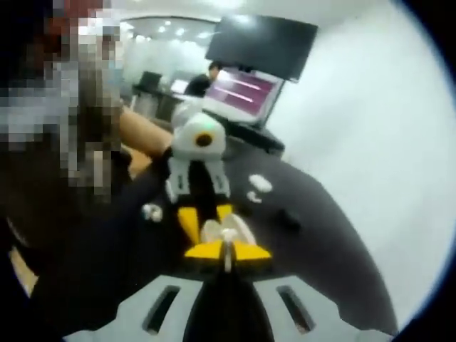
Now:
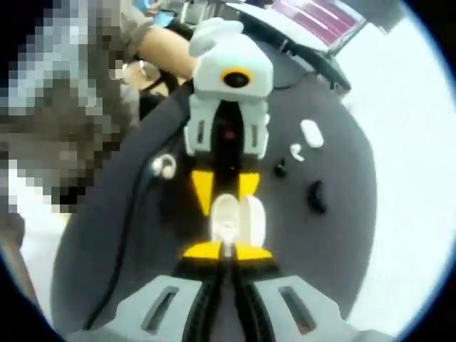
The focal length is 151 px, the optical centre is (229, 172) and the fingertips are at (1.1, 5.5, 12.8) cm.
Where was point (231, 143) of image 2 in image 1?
[201, 194]
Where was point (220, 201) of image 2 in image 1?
[207, 224]
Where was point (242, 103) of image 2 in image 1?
[206, 161]
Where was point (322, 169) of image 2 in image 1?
[281, 204]
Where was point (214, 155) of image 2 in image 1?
[193, 197]
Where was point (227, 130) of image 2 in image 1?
[196, 183]
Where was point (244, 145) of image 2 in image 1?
[214, 189]
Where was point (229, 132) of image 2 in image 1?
[198, 186]
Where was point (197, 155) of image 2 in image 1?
[180, 199]
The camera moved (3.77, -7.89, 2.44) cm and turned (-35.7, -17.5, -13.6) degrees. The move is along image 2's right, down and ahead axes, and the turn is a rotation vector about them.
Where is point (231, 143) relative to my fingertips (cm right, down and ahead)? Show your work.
Same point in image 1: (201, 194)
Lens distortion: small
Without the rotation = (201, 194) rotated by (35.7, 17.5, 13.6) degrees = (256, 92)
Shift in y = 92 - 143 = -51 px
Pixels from centre = 92 - 172 = -80 px
Depth = (focal length * move down - pixels from centre * move ahead) / shift = (151 * (-7.89) - (-80) * 2.44) / (-51) = (-1191.39 - (-195.2)) / (-51) = -996.19 / (-51) = 19.5 cm
Right of the camera = (x - centre x) * depth / focal length = (231 - 229) * 19.5 / 151 = 0.3 cm
Down from the camera = (y - centre y) * depth / focal length = (143 - 172) * 19.5 / 151 = -3.7 cm
Offset = (right, down, depth) - fingertips = (0.3, -3.7, 19.5) - (1.1, 5.5, 12.8) = (-0.8, -9.2, 6.7) cm
Between the fingers? no
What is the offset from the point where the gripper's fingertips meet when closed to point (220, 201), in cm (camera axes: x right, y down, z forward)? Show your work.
Same point in image 1: (207, 224)
Lens distortion: small
Without the rotation = (207, 224) rotated by (35.7, 17.5, 13.6) degrees = (255, 126)
Shift in y = 126 - 201 = -75 px
Pixels from centre = 126 - 172 = -46 px
Depth = (focal length * move down - pixels from centre * move ahead) / shift = (151 * (-7.89) - (-46) * 2.44) / (-75) = (-1191.39 - (-112.24)) / (-75) = -1079.15 / (-75) = 14.4 cm
Right of the camera = (x - centre x) * depth / focal length = (220 - 229) * 14.4 / 151 = -0.9 cm
Down from the camera = (y - centre y) * depth / focal length = (201 - 172) * 14.4 / 151 = 2.8 cm
Offset = (right, down, depth) - fingertips = (-0.9, 2.8, 14.4) - (1.1, 5.5, 12.8) = (-2.0, -2.7, 1.6) cm
Between the fingers? no
